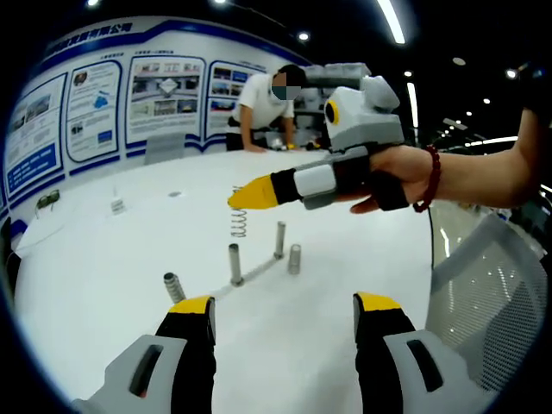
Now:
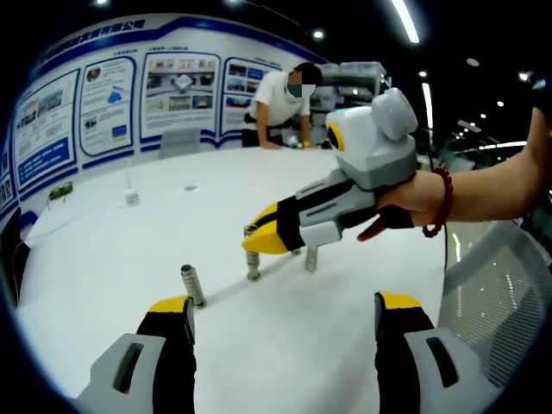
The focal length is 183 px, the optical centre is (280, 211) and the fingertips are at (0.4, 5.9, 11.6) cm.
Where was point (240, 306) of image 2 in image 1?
[225, 312]
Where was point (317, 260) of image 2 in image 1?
[300, 263]
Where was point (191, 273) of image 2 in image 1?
[174, 281]
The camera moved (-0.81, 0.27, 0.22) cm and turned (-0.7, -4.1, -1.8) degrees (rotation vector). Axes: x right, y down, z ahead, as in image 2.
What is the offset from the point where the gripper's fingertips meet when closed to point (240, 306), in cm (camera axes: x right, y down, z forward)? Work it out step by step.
In image 1: (225, 312)
Lens distortion: too large to triangulate
Depth by eye ≈ 18.0 cm
Right of the camera ≈ -4.5 cm
Down from the camera ≈ 10.6 cm
Offset = (right, down, depth) - fingertips = (-4.5, 10.6, 18.0) - (0.4, 5.9, 11.6) = (-4.9, 4.7, 6.4) cm
Would closing now pinch that exact spot? no
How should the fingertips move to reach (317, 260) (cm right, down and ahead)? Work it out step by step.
In image 1: (300, 263)
Lens distortion: small
With the camera's turn undone = (300, 263) rotated by (0.7, 4.1, 1.8) degrees = (312, 262)
Disparity in x = 312 - 317 = -5 px, too small to triangulate
Depth by eye ≈ 25.9 cm
Right of the camera ≈ 5.4 cm
Down from the camera ≈ 7.2 cm
Offset = (right, down, depth) - fingertips = (5.4, 7.2, 25.9) - (0.4, 5.9, 11.6) = (5.0, 1.3, 14.3) cm
Would closing now pinch that exact spot? no
